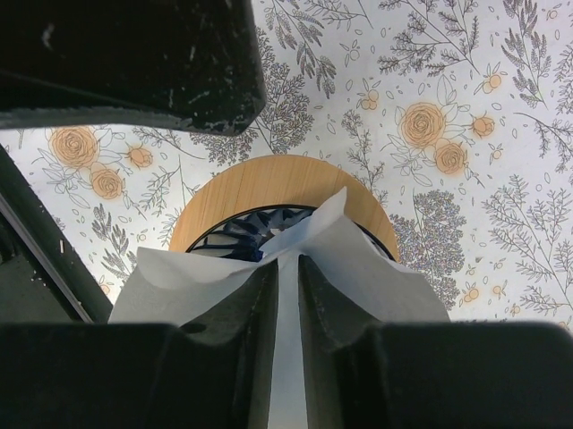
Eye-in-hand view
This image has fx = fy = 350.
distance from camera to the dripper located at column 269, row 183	0.169 m
